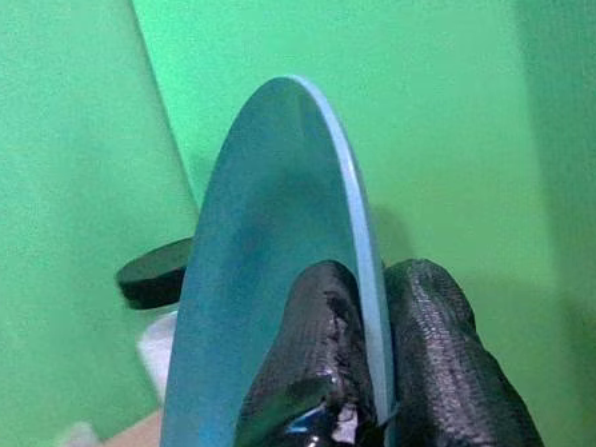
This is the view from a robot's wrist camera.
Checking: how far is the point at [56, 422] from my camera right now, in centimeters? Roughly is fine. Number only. 50
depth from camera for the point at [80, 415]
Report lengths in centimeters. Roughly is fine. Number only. 51
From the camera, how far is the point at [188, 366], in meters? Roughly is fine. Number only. 0.25
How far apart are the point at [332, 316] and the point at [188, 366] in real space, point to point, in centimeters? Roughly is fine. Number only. 19
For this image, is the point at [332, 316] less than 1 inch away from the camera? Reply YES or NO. NO
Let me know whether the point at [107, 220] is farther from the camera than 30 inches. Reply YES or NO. NO
